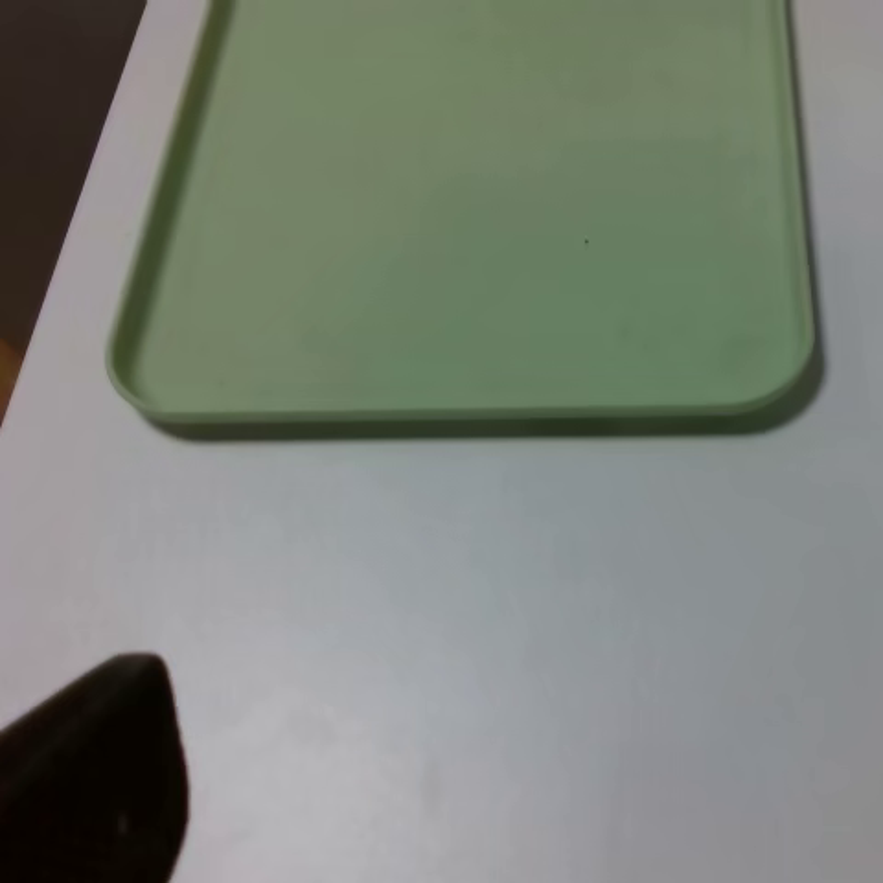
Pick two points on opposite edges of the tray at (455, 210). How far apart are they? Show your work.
Real size: about 24.3 cm
Edges: (151, 213), (802, 213)
Apparent size = 802 - 151 = 651 px
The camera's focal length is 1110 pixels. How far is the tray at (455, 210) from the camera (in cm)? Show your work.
Distance from the camera = focal length * real size / apparent size = 1110 * 24.3 / 651 = 41.4 cm
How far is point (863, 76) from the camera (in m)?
0.445
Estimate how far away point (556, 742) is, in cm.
32.8
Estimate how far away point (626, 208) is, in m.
0.417
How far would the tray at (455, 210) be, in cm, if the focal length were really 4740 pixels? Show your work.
Distance from the camera = focal length * real size / apparent size = 4740 * 24.3 / 651 = 176.9 cm
